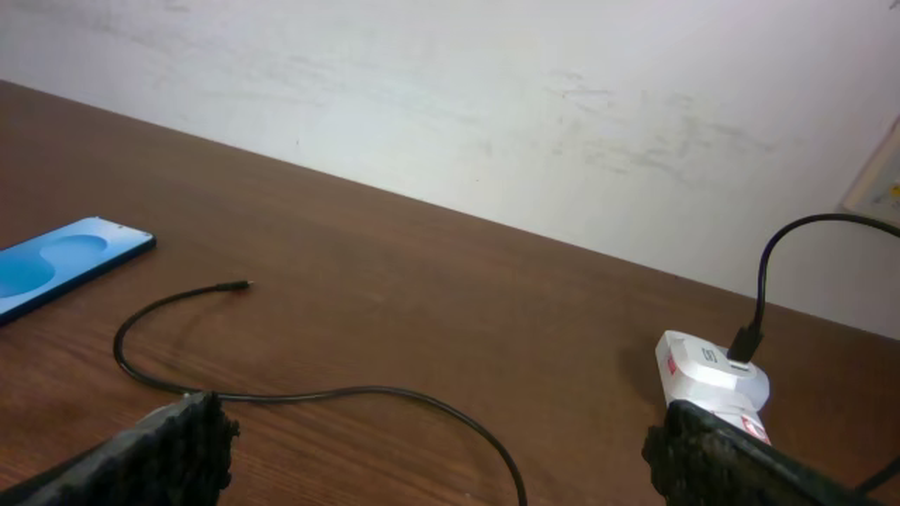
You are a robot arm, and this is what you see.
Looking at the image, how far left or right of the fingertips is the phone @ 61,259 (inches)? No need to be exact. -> left: 12 in
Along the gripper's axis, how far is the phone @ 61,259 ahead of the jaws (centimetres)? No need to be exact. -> around 26 cm
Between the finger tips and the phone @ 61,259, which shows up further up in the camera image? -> the phone @ 61,259
